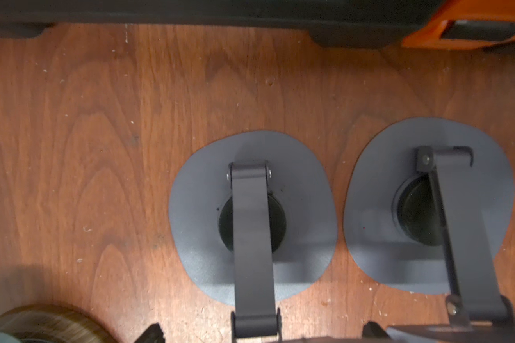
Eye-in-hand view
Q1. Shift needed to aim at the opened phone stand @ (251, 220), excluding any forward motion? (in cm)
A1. left 0.6 / up 2.8

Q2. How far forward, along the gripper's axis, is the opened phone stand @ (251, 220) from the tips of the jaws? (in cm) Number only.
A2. 3.1

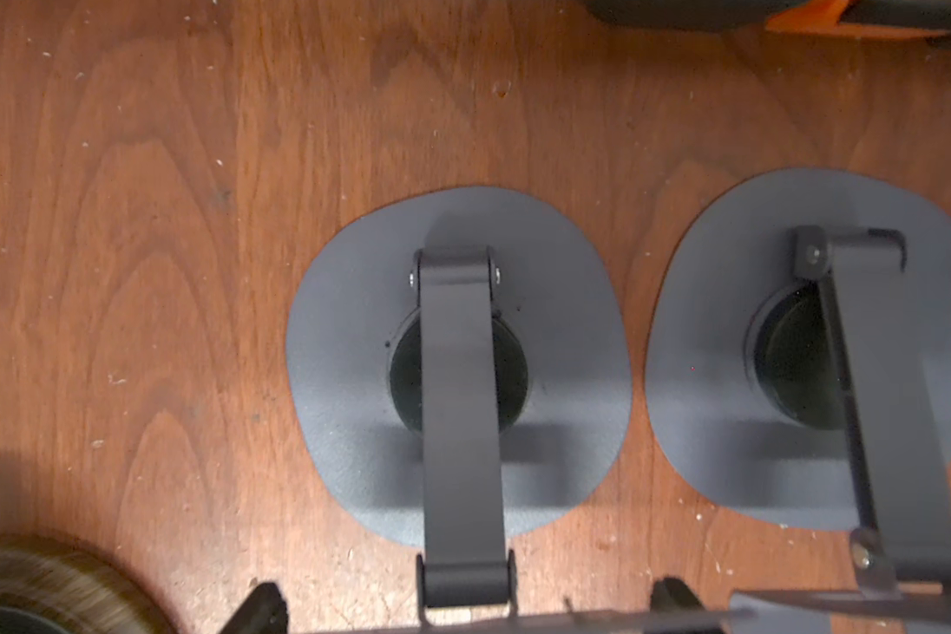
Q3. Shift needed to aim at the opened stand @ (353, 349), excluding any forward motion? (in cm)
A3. left 3.1 / up 0.9

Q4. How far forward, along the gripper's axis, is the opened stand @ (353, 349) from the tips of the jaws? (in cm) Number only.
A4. 6.1

